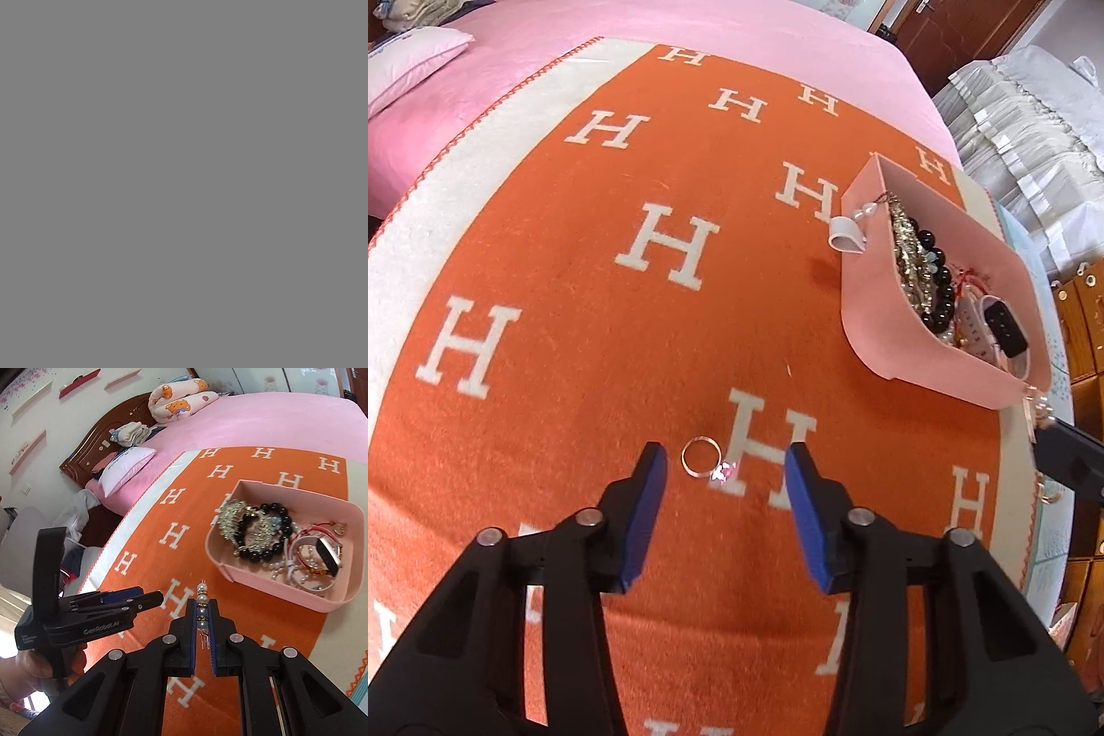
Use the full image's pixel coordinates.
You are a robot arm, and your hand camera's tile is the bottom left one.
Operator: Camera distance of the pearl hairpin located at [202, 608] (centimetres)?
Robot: It's roughly 11.5 centimeters from the lens.
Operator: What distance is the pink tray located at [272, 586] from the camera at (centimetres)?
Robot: Looks like 15.0 centimeters.
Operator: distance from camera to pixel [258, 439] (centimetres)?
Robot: Roughly 57.1 centimeters from the viewpoint.
